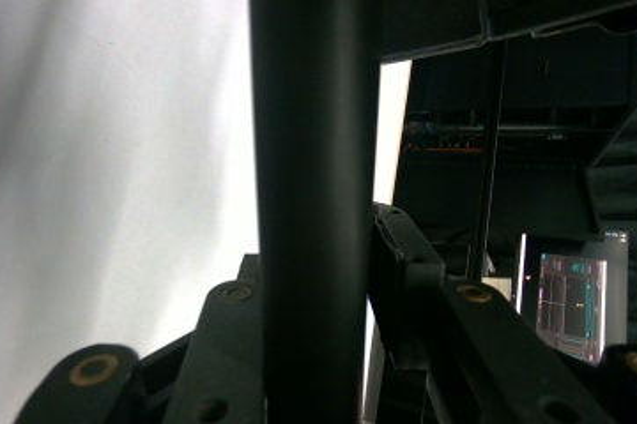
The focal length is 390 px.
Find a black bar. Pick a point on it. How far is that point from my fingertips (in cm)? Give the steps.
Where the fingertips would meet: at (332, 233), depth ≈ 11.2 cm
Black bar: at (314, 37), depth ≈ 4.1 cm
Ahead = object depth − fingertip depth = 4.1 − 11.2 = -7.1 cm
Right of the fingertips ≈ -0.8 cm
Down from the fingertips ≈ -2.5 cm
Distance = √(ahead² + right² + down²) = √((-7.1)² + (-0.8)² + (-2.5)²) = 7.6 cm
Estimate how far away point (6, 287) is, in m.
0.10
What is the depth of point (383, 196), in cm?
43.1
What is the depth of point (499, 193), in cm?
170.8
